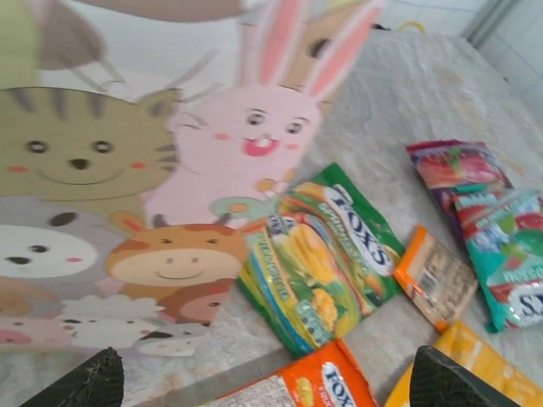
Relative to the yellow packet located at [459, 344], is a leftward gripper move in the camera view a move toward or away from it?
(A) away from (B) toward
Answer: (A) away from
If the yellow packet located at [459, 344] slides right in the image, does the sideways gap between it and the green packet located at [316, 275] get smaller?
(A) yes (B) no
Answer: (B) no
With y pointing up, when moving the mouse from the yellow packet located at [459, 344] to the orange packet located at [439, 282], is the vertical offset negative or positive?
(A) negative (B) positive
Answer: (B) positive
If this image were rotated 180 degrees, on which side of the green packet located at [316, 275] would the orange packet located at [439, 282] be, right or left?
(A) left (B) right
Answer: (A) left
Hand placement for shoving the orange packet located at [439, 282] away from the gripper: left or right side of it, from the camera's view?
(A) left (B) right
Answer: (A) left
